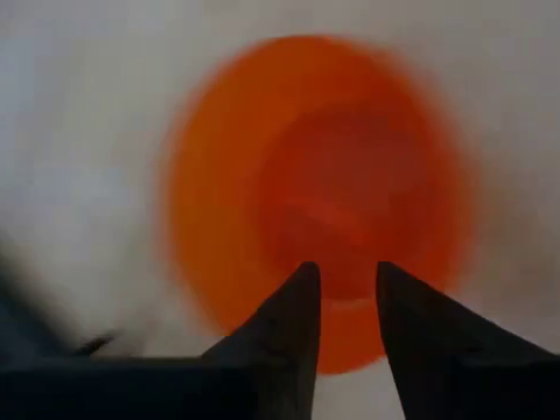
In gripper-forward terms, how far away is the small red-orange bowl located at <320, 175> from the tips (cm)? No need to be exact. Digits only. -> 8
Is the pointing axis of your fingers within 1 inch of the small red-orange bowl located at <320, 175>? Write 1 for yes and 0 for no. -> 1
